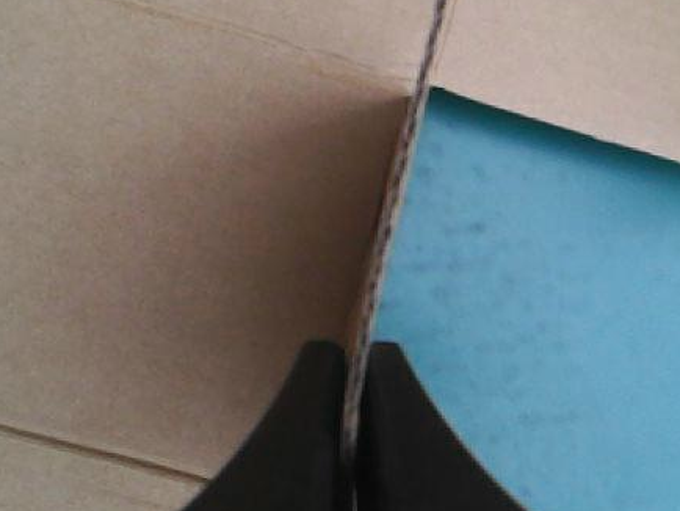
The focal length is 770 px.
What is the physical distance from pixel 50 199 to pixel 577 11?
0.457 feet

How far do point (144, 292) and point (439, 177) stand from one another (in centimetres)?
7.7

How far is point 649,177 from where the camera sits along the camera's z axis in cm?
20.3

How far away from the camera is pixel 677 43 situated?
20.2 cm

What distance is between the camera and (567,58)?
0.649ft

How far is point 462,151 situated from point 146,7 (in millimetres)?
85

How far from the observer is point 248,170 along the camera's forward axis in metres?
0.186

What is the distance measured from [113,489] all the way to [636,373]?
133 mm

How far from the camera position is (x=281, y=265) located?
0.188 meters

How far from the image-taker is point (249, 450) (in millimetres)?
89

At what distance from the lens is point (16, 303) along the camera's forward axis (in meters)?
0.179

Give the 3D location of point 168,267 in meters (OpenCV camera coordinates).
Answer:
(-0.040, 0.003, 0.184)

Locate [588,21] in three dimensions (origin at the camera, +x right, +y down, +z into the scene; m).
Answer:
(0.065, -0.061, 0.198)

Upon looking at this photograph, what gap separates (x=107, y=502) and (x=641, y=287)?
0.466ft

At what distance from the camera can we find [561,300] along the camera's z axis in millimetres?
201

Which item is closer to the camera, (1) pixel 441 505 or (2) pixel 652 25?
(1) pixel 441 505

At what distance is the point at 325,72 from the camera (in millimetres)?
188

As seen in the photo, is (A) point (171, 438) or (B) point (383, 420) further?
(A) point (171, 438)

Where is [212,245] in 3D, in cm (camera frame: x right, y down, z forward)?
(-3.0, -0.2, 18.5)

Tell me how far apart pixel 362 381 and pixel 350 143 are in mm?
95
